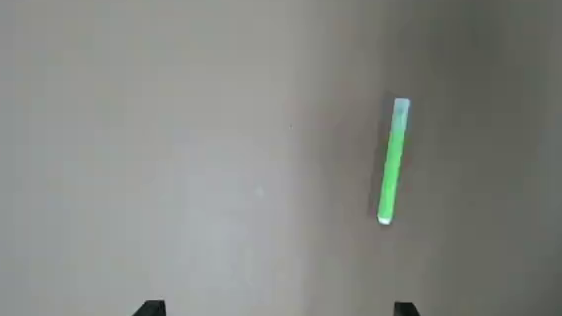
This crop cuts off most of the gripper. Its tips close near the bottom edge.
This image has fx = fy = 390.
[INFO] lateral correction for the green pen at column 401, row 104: Right by 107 mm.
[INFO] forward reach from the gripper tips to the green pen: 261 mm.
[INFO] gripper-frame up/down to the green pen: Up by 99 mm.
